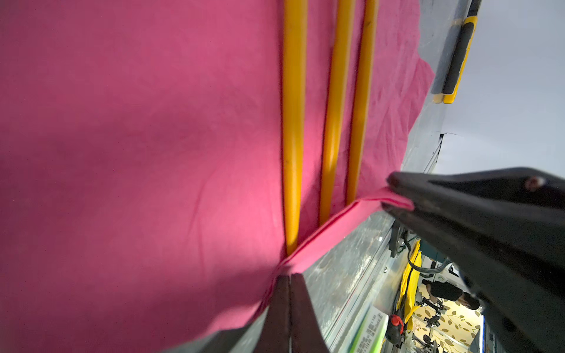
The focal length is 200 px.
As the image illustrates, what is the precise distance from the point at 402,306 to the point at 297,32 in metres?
0.77

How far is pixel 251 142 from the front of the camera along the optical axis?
6.0 centimetres

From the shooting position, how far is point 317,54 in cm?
7.4

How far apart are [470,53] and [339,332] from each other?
1.930 feet

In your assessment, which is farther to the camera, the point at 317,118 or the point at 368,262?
the point at 368,262

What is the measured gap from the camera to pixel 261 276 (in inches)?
3.17

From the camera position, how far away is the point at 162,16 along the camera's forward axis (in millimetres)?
38

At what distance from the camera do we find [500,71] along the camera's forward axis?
1.420ft

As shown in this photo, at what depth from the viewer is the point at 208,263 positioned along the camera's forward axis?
6.0cm

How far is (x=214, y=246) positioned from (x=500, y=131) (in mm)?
695

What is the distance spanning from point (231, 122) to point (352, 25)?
6.0 centimetres

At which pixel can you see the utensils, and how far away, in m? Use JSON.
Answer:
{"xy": [334, 122], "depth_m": 0.086}

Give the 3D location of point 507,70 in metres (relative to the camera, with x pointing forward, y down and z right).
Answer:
(0.426, -0.209, 0.476)

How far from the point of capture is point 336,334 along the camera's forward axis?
0.20 m

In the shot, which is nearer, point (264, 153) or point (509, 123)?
point (264, 153)

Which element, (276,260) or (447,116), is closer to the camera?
(276,260)

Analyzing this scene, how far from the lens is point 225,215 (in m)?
0.06

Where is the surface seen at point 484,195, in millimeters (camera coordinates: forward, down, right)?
(97, 10, 97)
